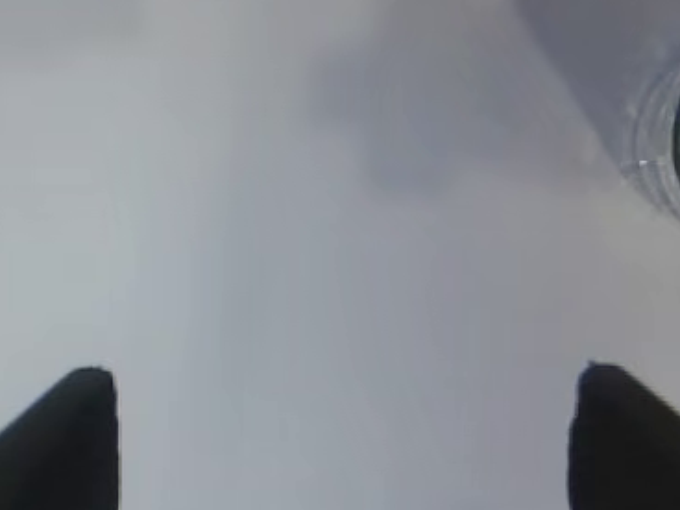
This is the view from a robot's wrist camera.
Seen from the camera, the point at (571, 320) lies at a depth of 10.8 inches.
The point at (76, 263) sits 9.9 inches from the camera.
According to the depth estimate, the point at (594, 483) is 4.4 inches from the camera.
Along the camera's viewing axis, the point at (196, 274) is 10.1 inches out.
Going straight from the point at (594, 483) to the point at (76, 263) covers 6.9 inches.
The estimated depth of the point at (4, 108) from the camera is 9.6 inches.
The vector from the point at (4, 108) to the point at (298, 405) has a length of 4.6 inches.
